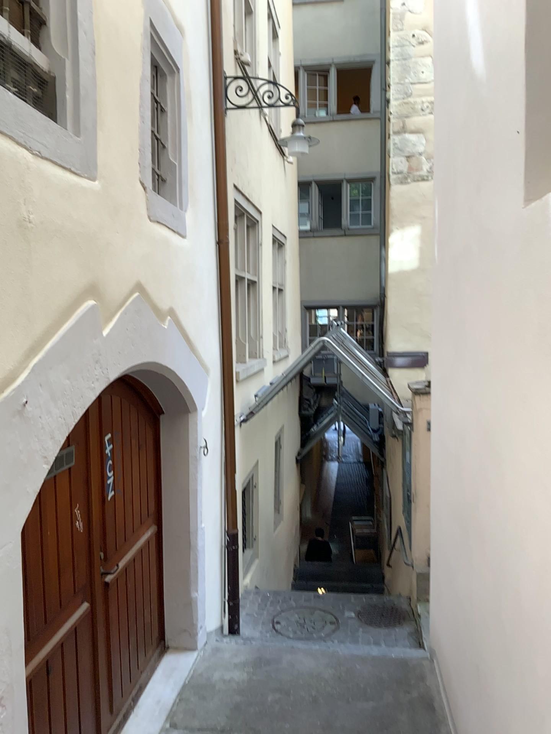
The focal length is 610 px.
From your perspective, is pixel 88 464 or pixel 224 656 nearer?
pixel 88 464

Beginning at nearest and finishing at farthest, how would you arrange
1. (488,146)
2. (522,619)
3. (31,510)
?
(522,619) → (31,510) → (488,146)

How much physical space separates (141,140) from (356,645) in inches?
152

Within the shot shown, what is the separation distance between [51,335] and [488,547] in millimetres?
1997

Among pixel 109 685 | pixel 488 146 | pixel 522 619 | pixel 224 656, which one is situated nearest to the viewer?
pixel 522 619

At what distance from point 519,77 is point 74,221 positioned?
5.59ft

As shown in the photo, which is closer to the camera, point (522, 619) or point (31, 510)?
point (522, 619)

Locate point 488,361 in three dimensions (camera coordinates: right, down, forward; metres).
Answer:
(0.93, -0.02, 2.71)

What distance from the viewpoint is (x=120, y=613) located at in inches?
144

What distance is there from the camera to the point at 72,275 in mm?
2361

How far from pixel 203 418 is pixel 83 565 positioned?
1618 millimetres

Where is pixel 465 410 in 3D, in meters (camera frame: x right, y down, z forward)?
(0.99, 0.24, 3.23)

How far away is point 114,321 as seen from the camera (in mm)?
2830

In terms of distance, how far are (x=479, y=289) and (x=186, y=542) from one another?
2.77 m

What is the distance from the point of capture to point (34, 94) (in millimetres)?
2248

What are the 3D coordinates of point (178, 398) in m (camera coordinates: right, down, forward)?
(-0.66, 0.23, 4.12)

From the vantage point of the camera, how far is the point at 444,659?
12.3 feet

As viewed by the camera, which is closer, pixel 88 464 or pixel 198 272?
pixel 88 464

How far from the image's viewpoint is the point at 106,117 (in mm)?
2703

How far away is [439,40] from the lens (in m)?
4.09

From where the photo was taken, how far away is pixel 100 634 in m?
3.34

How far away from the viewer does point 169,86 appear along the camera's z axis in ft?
12.4

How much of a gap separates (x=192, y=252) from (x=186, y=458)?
148cm
